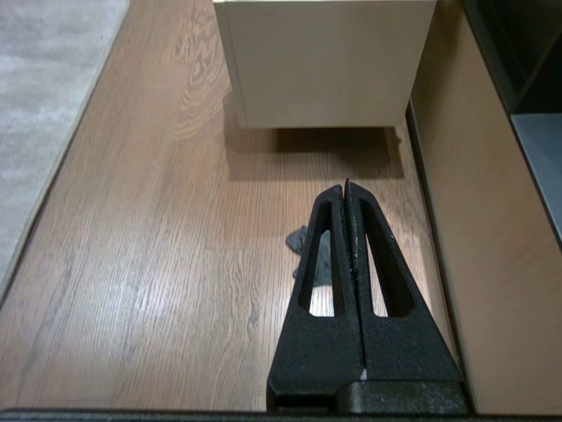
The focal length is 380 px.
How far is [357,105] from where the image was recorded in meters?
0.796

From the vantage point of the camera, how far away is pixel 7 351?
73.8cm

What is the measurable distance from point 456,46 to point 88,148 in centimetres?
89.7

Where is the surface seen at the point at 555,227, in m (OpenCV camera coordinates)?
(0.303, 0.018, 0.385)

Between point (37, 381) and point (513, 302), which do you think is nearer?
point (513, 302)

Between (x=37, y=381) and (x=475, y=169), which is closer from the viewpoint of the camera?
(x=475, y=169)

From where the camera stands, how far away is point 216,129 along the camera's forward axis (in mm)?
1017

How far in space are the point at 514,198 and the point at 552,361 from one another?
0.204m

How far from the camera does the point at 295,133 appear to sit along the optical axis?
0.995 m

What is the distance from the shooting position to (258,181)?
0.916 metres

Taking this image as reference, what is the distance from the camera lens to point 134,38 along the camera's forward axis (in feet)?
4.085

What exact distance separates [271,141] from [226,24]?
37.0 cm

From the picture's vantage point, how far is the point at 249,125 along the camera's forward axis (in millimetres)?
851

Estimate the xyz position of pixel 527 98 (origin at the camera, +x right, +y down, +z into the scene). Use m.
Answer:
(0.321, -0.147, 0.458)

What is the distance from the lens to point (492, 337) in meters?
0.537

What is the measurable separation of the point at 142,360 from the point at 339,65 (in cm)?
66.9

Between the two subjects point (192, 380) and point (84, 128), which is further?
point (84, 128)
